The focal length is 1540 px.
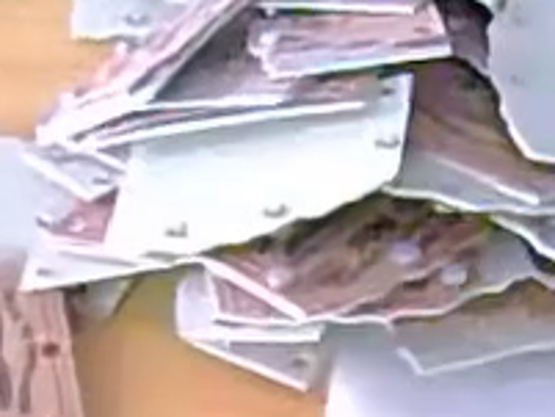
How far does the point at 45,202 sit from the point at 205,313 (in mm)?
78

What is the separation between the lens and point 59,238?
44.3 cm

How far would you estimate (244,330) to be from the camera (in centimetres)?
40.9

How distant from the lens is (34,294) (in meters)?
0.45

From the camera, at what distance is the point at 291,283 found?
0.40 m

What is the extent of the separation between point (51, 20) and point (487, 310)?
0.21 m

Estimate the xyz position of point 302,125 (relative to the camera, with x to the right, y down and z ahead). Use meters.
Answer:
(0.007, -0.023, 0.423)

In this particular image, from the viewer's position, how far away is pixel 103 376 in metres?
0.43

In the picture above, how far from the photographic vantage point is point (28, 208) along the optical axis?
47.1cm

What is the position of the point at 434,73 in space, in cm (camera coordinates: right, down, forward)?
(4.5, -3.8, 43.6)

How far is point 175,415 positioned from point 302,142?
81 mm

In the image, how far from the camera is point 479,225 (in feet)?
1.34

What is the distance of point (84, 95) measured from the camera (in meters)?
0.47

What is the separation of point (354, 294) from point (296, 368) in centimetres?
3.0

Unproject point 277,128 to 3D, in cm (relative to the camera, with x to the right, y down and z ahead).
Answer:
(0.0, -2.2, 42.6)

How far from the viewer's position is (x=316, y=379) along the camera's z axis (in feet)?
1.36
